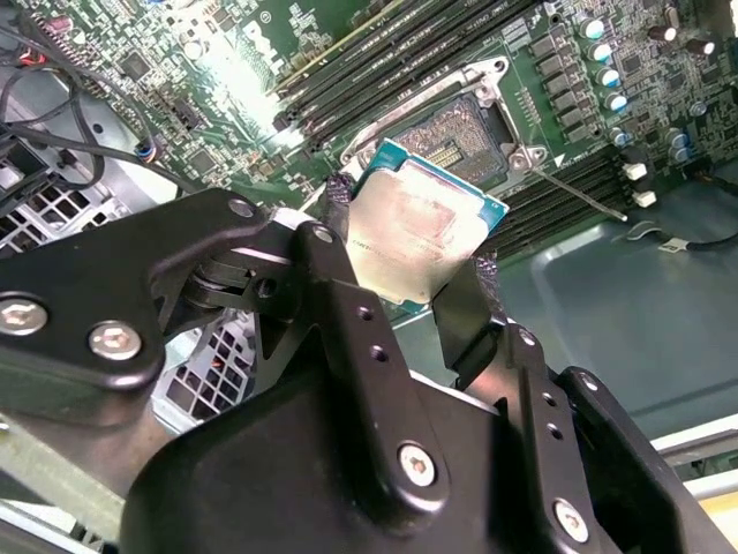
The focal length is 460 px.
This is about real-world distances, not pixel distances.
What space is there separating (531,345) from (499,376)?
1.7cm

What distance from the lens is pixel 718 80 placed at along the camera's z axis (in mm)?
235

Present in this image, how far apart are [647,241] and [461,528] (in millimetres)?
250

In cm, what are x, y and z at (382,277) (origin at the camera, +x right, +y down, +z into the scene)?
(0.5, 0.1, 15.3)

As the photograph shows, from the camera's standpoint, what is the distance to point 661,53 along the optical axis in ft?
0.750

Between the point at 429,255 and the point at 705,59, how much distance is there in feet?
0.658

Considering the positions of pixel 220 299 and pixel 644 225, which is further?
pixel 644 225

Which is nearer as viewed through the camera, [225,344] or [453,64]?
[453,64]

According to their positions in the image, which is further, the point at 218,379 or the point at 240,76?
the point at 218,379

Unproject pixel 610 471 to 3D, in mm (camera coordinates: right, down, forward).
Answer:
(51, 41, 94)

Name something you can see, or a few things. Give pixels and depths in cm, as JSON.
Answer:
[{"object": "thin metal lever", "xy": [577, 191], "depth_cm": 27.1}, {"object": "cpu", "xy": [421, 225], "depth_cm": 14.1}]

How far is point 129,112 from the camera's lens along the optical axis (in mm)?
254

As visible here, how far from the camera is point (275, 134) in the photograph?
0.851 ft

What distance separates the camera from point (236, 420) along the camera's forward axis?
63 millimetres

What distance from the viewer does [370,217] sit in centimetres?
13.9

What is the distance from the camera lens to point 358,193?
13.8 cm

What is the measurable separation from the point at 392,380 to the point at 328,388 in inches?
0.42

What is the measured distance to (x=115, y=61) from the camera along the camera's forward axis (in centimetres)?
23.9
